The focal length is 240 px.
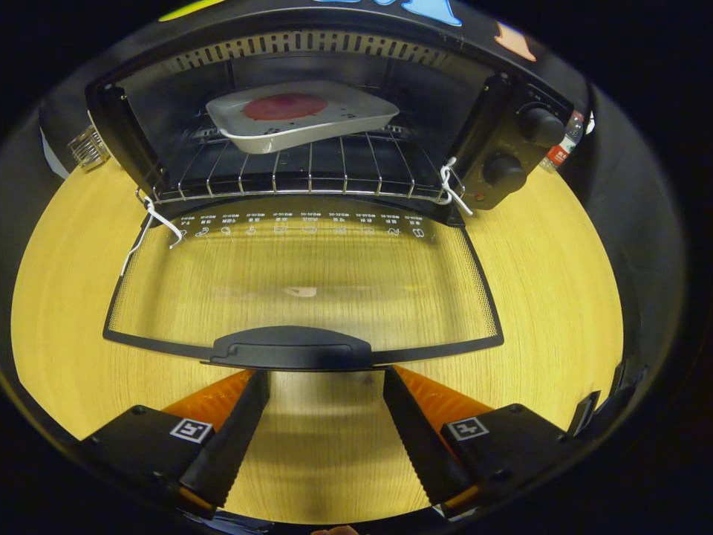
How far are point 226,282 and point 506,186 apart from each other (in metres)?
0.258

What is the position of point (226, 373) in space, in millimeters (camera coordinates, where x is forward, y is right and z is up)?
(133, -89, -86)

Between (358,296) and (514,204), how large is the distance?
277mm

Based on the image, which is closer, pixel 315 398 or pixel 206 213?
pixel 315 398

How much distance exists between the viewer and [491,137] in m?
0.133

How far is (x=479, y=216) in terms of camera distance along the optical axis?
0.806 ft

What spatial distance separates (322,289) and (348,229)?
0.225ft

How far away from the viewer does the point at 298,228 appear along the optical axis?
0.666 ft

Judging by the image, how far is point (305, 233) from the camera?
20.1 cm

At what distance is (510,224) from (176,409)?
0.359m

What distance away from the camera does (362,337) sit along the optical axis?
161 millimetres

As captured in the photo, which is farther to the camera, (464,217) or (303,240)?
(464,217)

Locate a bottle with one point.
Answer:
(567,145)

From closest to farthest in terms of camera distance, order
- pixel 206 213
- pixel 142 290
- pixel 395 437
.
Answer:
1. pixel 395 437
2. pixel 142 290
3. pixel 206 213

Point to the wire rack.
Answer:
(309, 174)

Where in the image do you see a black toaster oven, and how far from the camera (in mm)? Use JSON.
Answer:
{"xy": [508, 148], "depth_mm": 140}

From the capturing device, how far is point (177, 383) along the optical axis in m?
0.120

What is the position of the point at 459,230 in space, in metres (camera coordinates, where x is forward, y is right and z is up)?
(0.228, 0.107, 0.043)

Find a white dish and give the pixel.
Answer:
(309, 122)

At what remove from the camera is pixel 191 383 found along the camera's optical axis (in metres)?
0.123

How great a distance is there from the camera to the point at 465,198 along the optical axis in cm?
20.3
